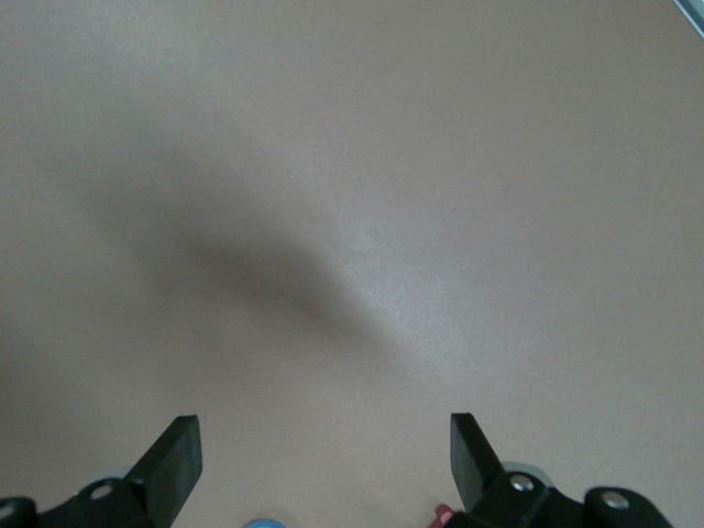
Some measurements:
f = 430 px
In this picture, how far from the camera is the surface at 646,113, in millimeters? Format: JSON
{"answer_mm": 279}

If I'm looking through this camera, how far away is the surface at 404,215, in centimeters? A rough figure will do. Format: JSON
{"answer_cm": 27}

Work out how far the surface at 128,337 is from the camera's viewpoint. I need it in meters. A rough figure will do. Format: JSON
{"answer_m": 0.26}

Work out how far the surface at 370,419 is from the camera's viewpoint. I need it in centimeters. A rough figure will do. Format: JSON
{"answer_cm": 27}

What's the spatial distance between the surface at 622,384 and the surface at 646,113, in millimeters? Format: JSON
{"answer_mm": 181}

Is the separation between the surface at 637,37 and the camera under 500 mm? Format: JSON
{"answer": true}

